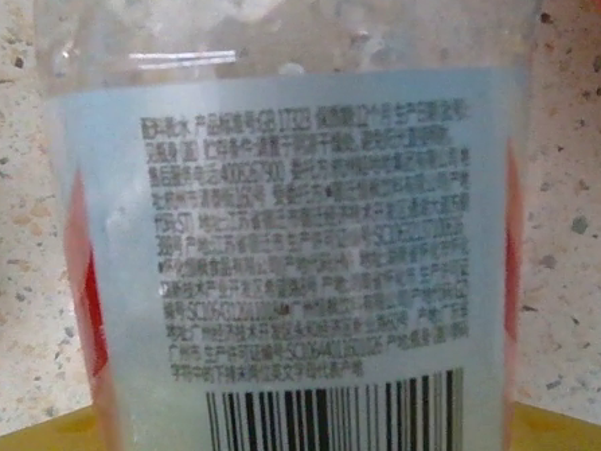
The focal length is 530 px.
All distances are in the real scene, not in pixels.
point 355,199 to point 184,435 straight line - 1.3 in.
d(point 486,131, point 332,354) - 1.1 in.
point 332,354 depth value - 2.2 in.
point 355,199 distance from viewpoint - 2.1 in.
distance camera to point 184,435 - 2.3 in.
